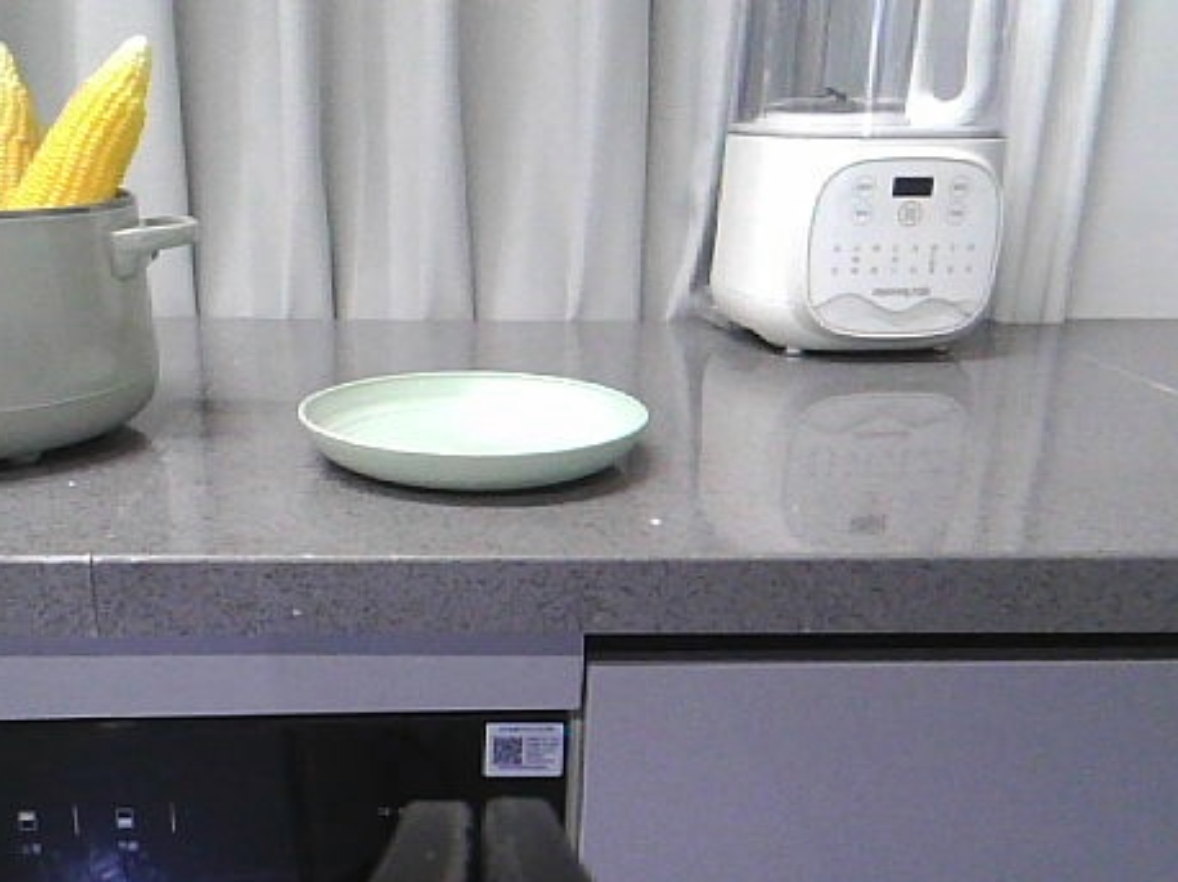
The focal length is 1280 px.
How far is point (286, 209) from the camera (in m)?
1.15
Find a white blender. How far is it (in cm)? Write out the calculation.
Position in the image: (860, 173)
Endpoints: (723, 171), (999, 178)
Size in pixels = sqrt((999 - 723)^2 + (178 - 171)^2) = 276 px
True size: about 21.1 cm
Distance = focal length * true size / size in pixels = 1280 * 21.1 / 276 = 97.9 cm
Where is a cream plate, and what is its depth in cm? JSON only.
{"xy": [425, 430], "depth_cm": 77.0}
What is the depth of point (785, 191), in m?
0.99
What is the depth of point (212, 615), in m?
0.59
